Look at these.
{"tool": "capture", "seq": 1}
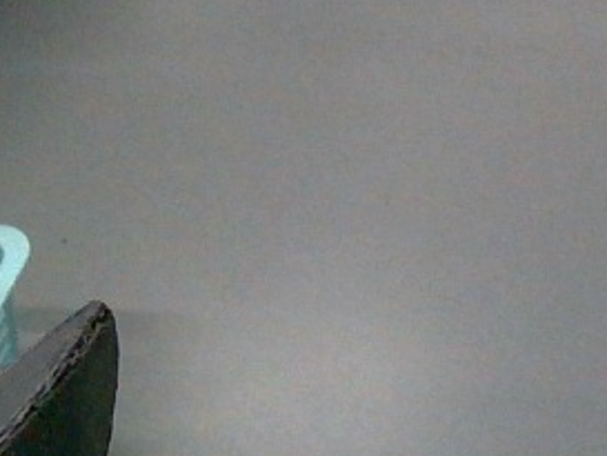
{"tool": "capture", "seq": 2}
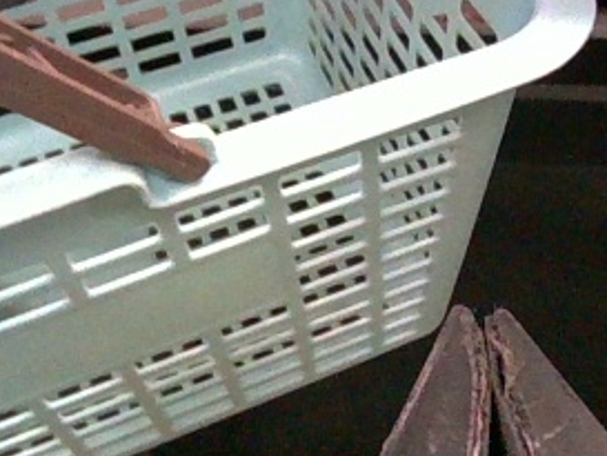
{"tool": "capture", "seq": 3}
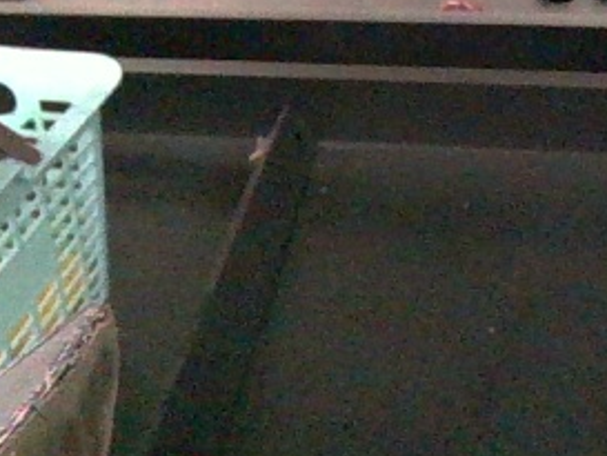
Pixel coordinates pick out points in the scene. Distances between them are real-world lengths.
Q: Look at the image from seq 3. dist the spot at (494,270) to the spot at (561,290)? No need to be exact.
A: 6cm
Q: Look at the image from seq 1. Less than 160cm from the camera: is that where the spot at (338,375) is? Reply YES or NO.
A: YES
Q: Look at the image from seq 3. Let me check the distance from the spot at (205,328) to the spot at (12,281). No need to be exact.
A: 14cm
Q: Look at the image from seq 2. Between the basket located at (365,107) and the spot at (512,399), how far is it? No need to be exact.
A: 15cm
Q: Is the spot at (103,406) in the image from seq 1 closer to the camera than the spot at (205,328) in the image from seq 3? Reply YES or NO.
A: YES
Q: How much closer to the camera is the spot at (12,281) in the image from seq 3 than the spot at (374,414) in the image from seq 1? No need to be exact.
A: 22cm
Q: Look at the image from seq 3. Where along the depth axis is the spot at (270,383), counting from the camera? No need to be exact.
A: 64cm
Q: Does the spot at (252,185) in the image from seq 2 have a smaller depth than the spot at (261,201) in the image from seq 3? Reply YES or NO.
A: YES
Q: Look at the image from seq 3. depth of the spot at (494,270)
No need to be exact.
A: 71cm
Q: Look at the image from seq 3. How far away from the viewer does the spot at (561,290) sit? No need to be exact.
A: 68cm
